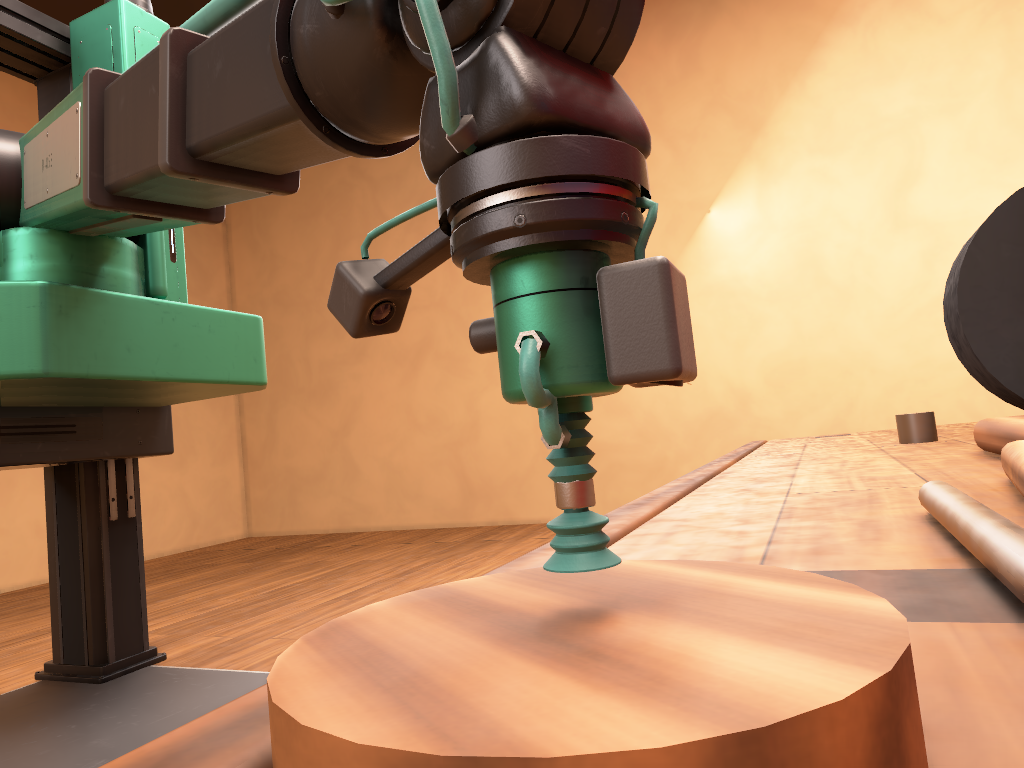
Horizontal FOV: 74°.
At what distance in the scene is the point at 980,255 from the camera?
1.41 metres

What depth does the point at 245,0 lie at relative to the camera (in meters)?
0.39

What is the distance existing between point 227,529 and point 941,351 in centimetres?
447.7

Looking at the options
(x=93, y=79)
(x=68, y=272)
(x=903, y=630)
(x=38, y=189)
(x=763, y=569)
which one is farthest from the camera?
(x=68, y=272)

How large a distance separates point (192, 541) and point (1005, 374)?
4553 mm

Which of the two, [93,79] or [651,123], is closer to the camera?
[93,79]

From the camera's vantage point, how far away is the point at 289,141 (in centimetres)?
33.8

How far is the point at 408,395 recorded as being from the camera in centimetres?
444.5

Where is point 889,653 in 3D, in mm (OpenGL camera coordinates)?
(86, -61, -156)

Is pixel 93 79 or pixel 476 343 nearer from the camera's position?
pixel 476 343

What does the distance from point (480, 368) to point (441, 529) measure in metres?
1.03

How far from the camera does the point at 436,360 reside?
14.328ft

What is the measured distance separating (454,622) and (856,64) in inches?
157.97

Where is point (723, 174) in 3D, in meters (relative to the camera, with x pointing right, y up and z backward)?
(1.134, 1.123, -3.674)

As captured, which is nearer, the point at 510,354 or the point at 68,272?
the point at 510,354

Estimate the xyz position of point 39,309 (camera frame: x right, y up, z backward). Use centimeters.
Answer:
(-42.7, 6.7, -62.0)

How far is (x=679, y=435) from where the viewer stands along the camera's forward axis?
3727mm

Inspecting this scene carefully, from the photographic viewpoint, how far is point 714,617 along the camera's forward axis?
7.79 inches

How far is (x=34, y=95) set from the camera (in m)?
3.95

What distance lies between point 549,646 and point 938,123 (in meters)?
3.92

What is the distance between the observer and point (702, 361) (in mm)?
3689

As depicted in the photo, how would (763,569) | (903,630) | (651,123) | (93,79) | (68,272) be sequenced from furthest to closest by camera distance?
(651,123), (68,272), (93,79), (763,569), (903,630)

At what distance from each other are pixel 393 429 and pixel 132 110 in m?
4.11
